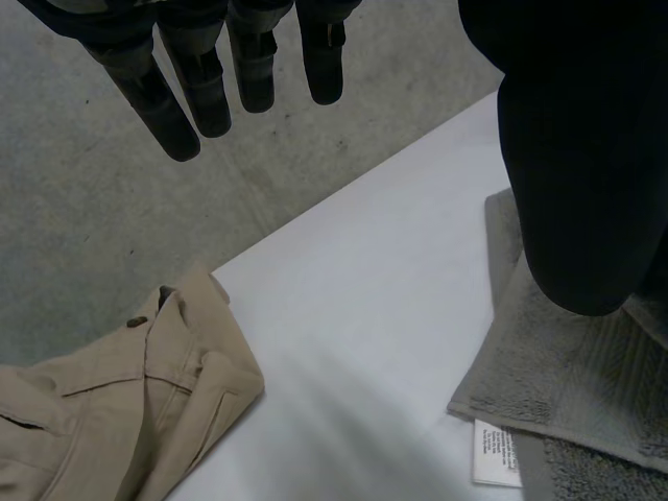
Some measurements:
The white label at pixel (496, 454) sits 0.224 m from the camera.
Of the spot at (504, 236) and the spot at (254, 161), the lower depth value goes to the spot at (504, 236).
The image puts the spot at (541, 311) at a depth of 0.288 m.
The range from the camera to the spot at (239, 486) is 0.282 m.
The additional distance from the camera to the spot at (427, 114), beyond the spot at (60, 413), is 0.602 m.
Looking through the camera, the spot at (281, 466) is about 0.282 m away.
